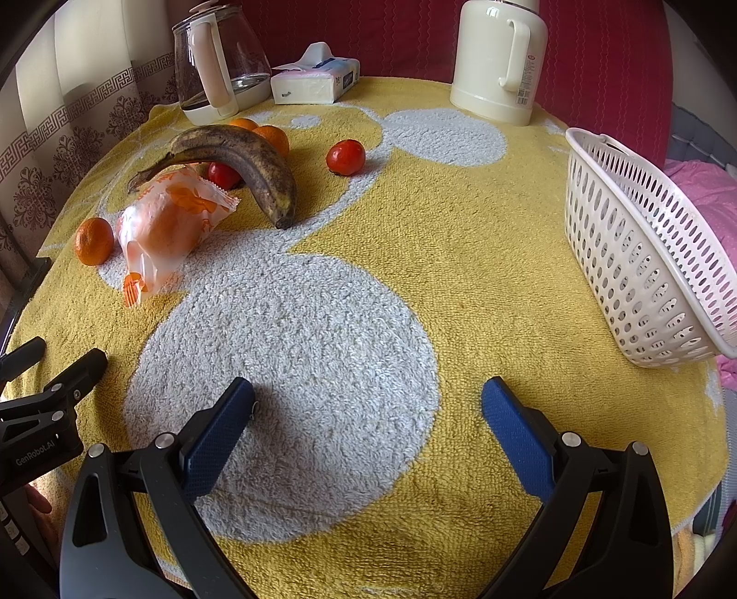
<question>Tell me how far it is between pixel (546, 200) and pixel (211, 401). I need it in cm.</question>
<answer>27cm</answer>
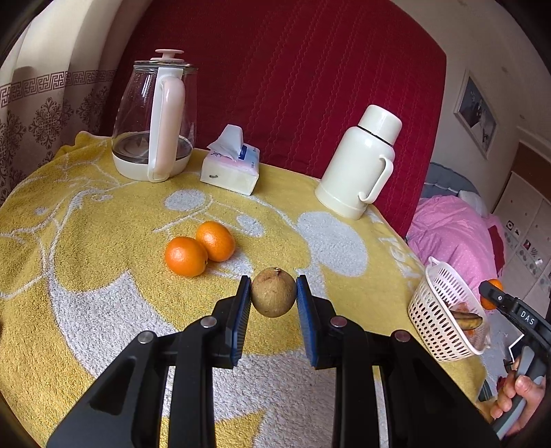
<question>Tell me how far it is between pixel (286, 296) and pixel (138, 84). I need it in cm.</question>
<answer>34cm</answer>
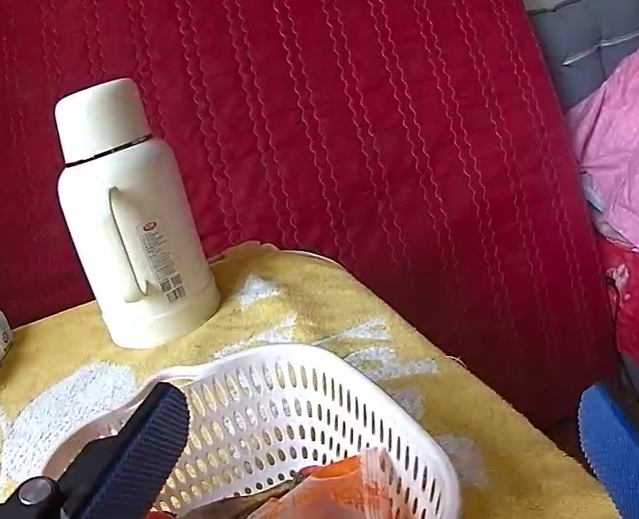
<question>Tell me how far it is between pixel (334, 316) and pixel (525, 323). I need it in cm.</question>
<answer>78cm</answer>
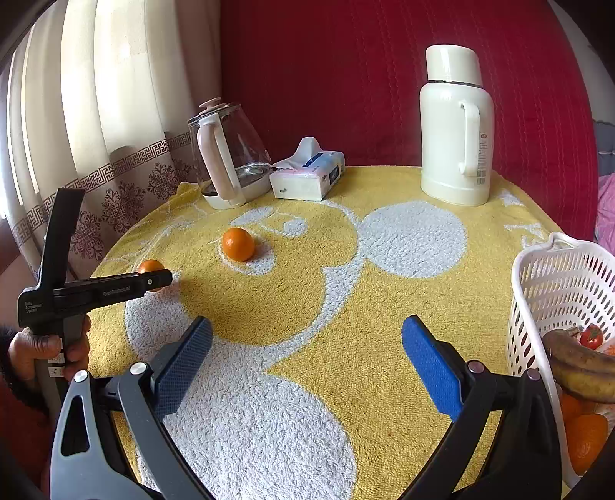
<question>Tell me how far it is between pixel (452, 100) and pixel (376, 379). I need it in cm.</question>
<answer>34cm</answer>
